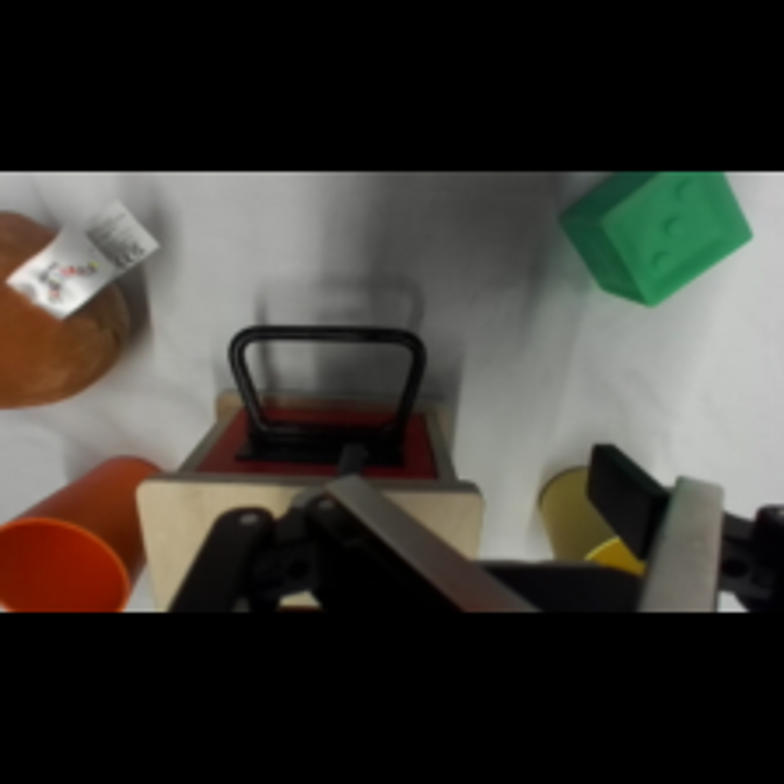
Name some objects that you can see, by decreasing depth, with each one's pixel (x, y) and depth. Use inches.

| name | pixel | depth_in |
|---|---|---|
| orange cup | [78, 551] | 11.7 |
| yellow cup | [575, 530] | 10.4 |
| green block | [642, 236] | 8.2 |
| brown plush toy | [43, 358] | 8.0 |

